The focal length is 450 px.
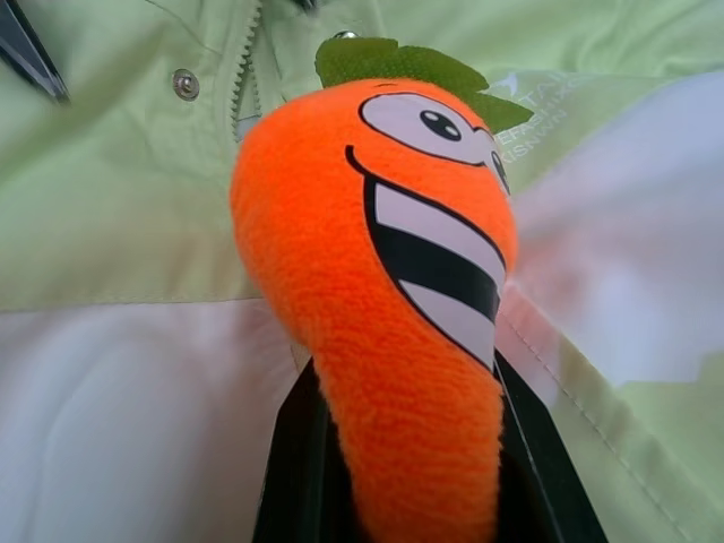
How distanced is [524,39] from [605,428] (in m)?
0.156

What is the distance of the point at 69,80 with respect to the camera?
0.423ft

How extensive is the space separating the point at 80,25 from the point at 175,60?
2.9 centimetres

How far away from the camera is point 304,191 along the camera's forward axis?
6.7 cm

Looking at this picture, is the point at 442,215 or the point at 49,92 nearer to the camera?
the point at 442,215

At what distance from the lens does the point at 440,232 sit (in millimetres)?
64

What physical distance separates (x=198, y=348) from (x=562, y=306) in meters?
0.087

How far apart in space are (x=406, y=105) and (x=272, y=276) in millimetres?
39

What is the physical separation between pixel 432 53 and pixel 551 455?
81mm

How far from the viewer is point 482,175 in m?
0.075

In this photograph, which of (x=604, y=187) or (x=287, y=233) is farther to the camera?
(x=604, y=187)

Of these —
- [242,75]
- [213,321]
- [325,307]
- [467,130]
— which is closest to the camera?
[325,307]

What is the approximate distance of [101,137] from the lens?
13.2 centimetres

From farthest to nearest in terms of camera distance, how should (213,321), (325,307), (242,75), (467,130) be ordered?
(242,75) → (213,321) → (467,130) → (325,307)

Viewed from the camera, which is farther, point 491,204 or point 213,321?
point 213,321

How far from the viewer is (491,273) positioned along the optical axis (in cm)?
6.7

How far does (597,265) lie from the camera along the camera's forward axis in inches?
4.26

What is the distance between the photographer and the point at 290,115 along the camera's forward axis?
0.077 metres

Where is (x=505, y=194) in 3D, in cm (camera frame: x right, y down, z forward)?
(2.7, -1.4, 8.0)

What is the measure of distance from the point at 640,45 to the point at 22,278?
223 mm

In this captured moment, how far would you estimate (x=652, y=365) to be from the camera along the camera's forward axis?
9.3 centimetres

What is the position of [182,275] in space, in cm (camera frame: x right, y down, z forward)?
(-4.6, 0.1, 11.8)

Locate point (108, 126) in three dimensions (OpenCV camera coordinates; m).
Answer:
(-0.075, -0.044, 0.134)
